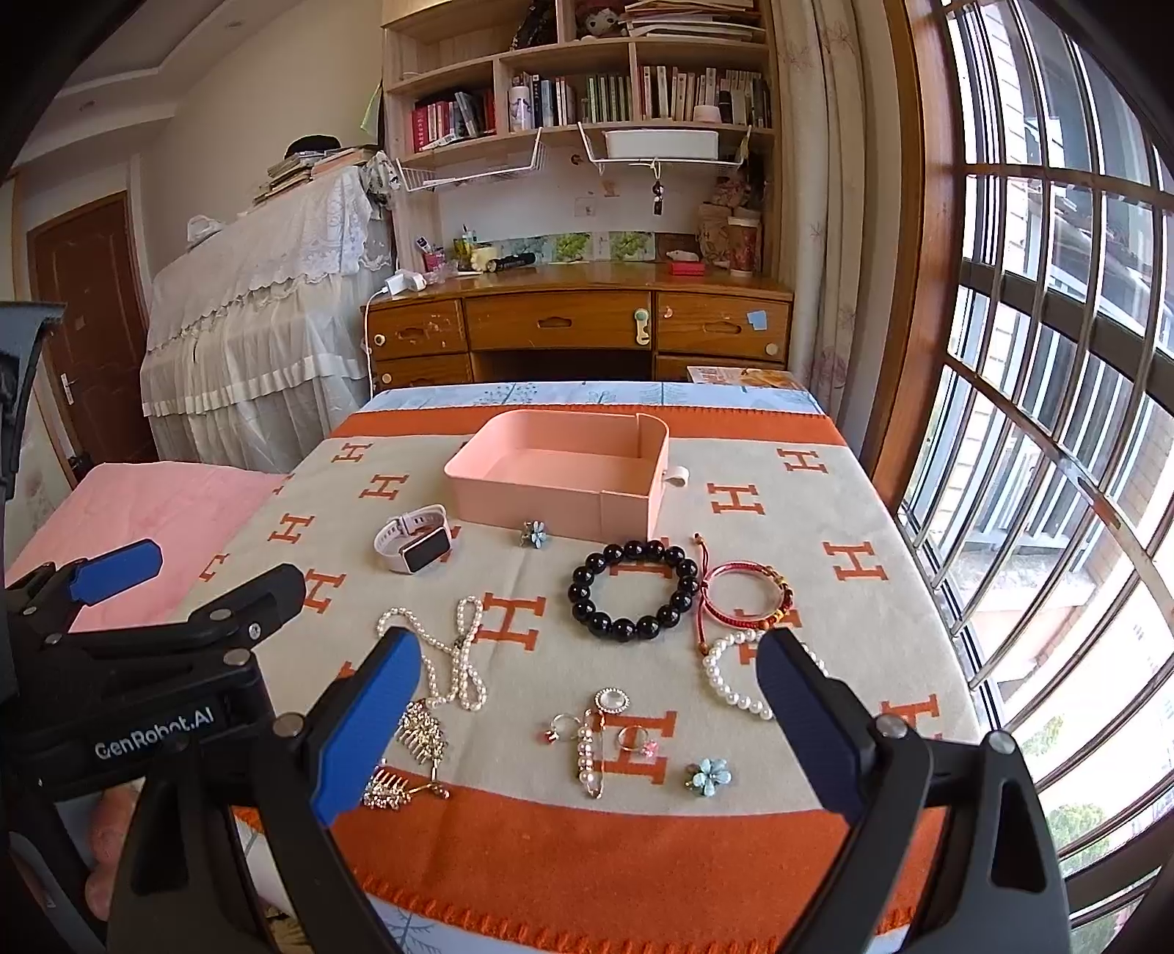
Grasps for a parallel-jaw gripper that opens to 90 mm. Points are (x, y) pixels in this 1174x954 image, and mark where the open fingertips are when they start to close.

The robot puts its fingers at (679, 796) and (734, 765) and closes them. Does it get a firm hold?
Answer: Yes

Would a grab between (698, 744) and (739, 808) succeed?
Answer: Yes

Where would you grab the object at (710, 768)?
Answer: [[683, 756], [732, 804]]

